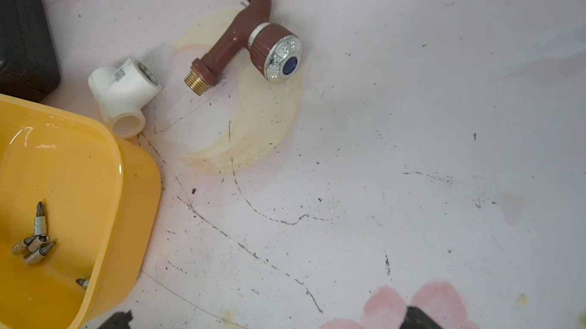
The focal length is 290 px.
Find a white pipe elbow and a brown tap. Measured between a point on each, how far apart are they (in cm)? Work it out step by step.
White pipe elbow: pixel (123, 90), depth ≈ 25.9 cm
Brown tap: pixel (247, 40), depth ≈ 23.9 cm
Difference in the image plane ≈ 11.8 cm
Depth difference = 25.9 - 23.9 = 2.0 cm
Total distance = √(difference in the image plane² + depth difference²) = √(11.8² + 2.0²) = 12.0 cm
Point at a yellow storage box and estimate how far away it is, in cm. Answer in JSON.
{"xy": [127, 222], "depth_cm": 21.8}
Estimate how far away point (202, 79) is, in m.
0.250
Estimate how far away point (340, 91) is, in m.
0.234
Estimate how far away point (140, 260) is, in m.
0.252
